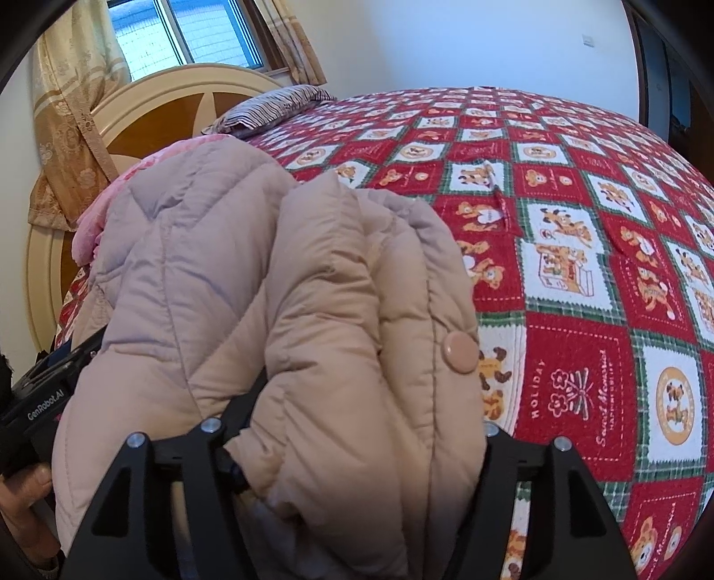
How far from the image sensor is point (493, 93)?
65.0 centimetres

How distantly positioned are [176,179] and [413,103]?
77.2 cm

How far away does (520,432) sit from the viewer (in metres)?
0.103

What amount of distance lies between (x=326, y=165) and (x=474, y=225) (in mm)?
271

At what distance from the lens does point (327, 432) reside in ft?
0.204

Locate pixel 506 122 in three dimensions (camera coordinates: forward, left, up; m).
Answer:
(0.388, -0.313, 0.363)

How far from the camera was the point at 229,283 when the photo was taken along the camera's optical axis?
0.109 meters

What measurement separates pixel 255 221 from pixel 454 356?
104 millimetres

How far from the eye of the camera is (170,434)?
3.12 inches

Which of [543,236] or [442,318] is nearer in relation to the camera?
[442,318]

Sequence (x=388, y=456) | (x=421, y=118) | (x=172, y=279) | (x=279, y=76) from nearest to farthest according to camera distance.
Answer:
(x=388, y=456)
(x=172, y=279)
(x=421, y=118)
(x=279, y=76)

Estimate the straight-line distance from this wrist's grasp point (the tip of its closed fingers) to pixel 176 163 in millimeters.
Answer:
186

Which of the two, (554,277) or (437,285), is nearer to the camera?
(437,285)

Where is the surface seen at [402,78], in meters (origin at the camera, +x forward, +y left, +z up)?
(1.414, -0.380, 1.593)

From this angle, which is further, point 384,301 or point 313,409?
point 384,301

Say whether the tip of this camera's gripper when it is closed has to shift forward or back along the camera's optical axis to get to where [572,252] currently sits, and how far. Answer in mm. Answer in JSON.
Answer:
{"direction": "forward", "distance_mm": 29}

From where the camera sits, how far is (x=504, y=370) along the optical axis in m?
0.127

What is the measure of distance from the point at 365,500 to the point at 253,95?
1.670m

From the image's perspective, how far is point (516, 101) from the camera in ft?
1.781

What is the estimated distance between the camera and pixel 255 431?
0.070 metres

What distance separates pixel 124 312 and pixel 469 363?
0.147 m

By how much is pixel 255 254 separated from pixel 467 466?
116 mm

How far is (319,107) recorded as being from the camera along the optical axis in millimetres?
1068

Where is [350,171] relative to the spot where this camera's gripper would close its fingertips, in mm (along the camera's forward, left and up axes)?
(217, -2, 219)

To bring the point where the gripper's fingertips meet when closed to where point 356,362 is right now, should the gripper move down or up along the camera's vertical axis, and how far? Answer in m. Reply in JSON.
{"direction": "up", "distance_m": 0.021}

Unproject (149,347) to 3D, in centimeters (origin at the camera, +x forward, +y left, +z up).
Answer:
(9.3, 8.5, -1.8)

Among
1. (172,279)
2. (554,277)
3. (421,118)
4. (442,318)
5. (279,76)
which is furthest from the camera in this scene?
(279,76)
